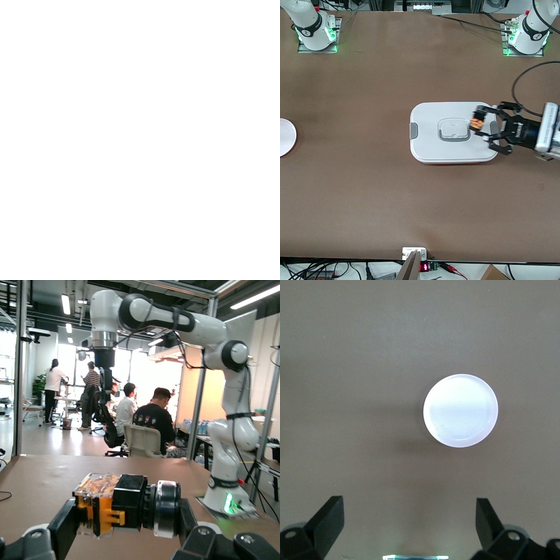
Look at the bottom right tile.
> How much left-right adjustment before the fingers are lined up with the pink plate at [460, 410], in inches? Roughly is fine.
right by 4 inches
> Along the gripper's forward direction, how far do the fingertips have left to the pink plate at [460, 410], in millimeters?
413 millimeters
